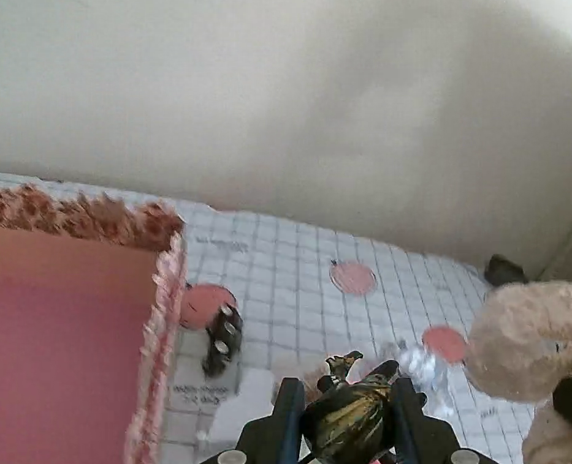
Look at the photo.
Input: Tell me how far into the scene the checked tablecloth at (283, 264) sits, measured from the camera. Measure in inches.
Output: about 19.4 in
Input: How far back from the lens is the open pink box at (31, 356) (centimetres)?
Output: about 28.4 cm
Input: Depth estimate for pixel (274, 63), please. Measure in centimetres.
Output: about 53.0 cm
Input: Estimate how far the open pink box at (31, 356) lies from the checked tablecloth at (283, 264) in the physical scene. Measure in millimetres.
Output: about 327 mm
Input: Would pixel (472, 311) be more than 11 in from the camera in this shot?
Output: yes
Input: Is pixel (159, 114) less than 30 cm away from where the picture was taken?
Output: no
